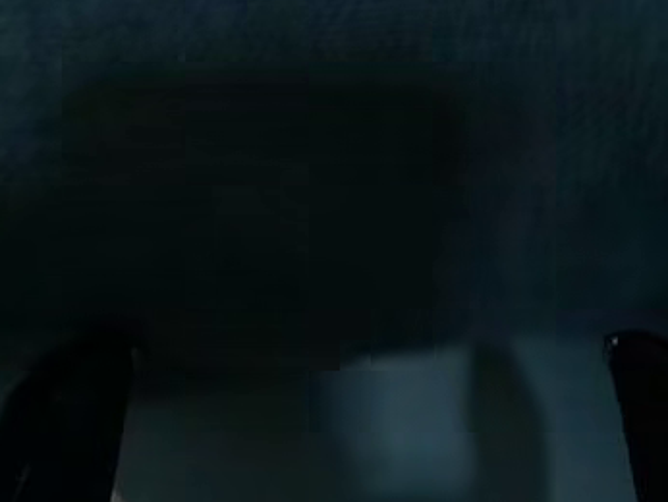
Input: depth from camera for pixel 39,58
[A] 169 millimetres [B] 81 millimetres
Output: [B] 81 millimetres
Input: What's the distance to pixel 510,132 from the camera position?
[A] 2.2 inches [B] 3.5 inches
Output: [B] 3.5 inches
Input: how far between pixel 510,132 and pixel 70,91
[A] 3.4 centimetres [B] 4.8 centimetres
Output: [B] 4.8 centimetres
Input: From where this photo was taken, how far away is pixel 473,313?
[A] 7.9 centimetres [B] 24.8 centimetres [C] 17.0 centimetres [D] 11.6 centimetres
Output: [D] 11.6 centimetres
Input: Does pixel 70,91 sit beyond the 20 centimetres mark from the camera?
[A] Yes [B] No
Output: [B] No
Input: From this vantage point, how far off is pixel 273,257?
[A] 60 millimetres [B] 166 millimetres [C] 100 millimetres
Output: [C] 100 millimetres
